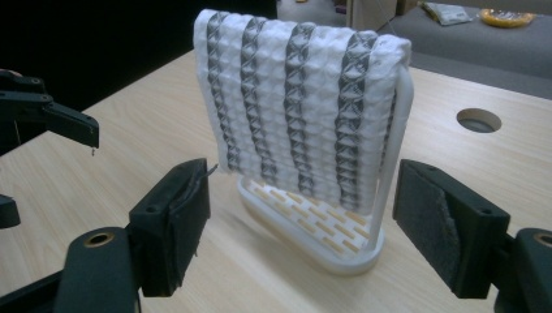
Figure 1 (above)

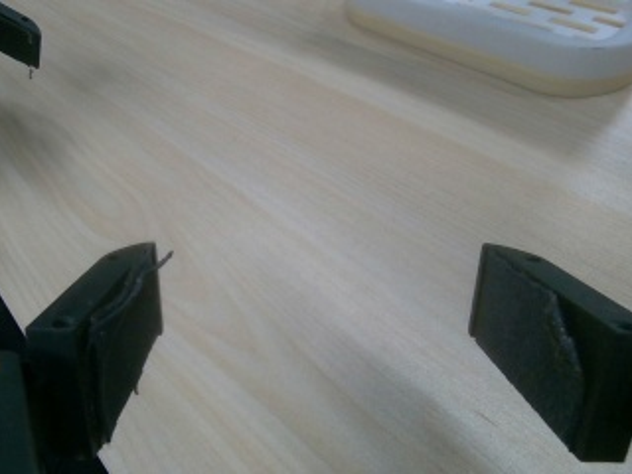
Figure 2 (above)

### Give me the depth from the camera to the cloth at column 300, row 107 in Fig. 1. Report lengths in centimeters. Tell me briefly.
It's roughly 16.3 cm from the lens.

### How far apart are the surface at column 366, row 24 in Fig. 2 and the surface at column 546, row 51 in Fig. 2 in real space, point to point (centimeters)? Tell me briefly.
Somewhere around 10.1 cm.

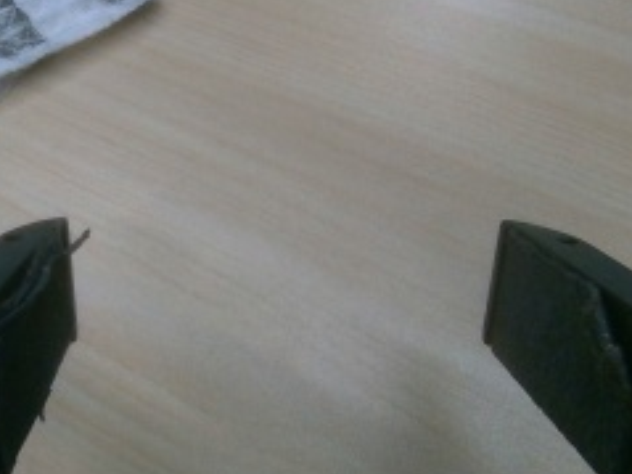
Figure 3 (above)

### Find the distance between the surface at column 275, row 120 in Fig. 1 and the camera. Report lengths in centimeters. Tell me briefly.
18.4 cm, roughly.

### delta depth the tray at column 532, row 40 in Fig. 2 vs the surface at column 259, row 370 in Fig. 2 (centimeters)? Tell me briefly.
I'd say 4.8 cm.

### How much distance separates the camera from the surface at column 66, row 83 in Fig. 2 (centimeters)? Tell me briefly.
It's 26.8 cm away.

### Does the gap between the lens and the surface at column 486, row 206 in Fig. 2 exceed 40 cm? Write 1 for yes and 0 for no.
0

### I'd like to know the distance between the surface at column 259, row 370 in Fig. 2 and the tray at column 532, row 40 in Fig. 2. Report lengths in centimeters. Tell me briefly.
Best guess: 18.2 cm.

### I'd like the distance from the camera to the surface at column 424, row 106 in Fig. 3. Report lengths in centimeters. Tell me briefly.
15.8 cm or so.

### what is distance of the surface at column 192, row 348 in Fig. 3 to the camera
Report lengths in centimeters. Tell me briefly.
It's roughly 12.3 cm from the lens.

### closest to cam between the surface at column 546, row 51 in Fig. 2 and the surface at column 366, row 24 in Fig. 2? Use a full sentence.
The surface at column 546, row 51 in Fig. 2 is the nearer one.

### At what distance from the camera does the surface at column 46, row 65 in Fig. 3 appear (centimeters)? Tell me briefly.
Close to 15.6 cm.

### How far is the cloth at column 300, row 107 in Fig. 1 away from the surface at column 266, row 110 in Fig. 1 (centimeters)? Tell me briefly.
Just about 2.8 cm.

